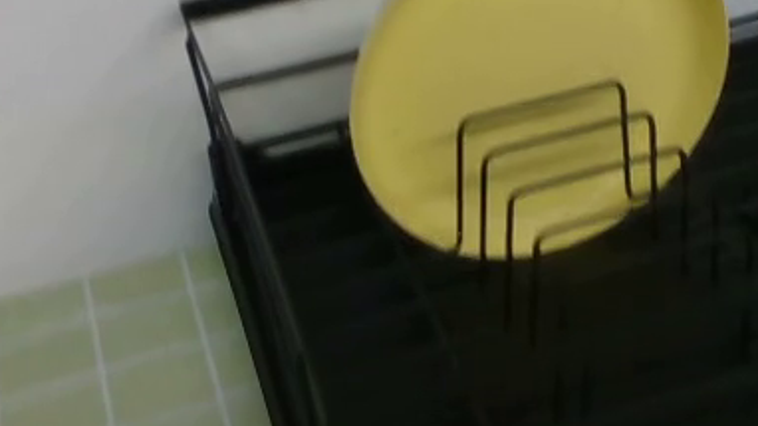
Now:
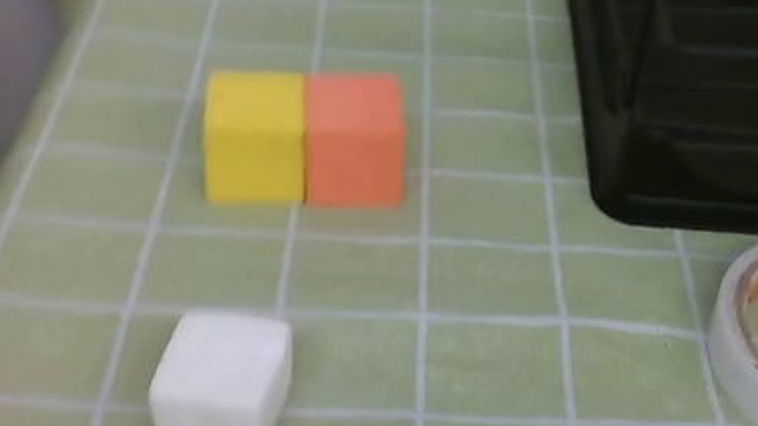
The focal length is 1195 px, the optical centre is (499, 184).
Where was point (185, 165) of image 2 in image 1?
out of view
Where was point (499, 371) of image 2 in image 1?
out of view
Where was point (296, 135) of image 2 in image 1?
out of view
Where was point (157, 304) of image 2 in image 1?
out of view
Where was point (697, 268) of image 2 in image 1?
out of view
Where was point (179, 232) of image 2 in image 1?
out of view
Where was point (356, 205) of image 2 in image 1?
out of view
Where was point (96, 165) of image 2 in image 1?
out of view
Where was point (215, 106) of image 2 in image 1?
out of view
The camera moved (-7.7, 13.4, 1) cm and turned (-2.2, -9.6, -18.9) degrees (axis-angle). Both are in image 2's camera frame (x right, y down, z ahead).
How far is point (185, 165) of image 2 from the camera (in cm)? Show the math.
Match in image 1: out of view, so can't triangulate
Depth by eye ~ 48.4 cm
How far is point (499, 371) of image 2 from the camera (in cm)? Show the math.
Match in image 1: out of view, so can't triangulate
Depth by eye ~ 41.5 cm
